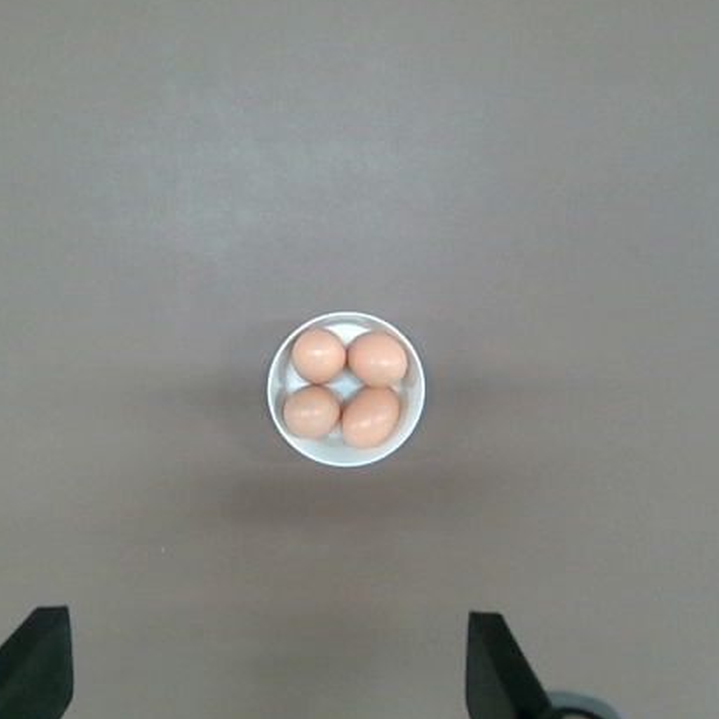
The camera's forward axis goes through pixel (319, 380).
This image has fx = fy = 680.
What are the camera-frame x, y, z coordinates of the egg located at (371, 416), in cm? The axes are x forward, y right, z up.

[51.8, 4.0, -2.8]

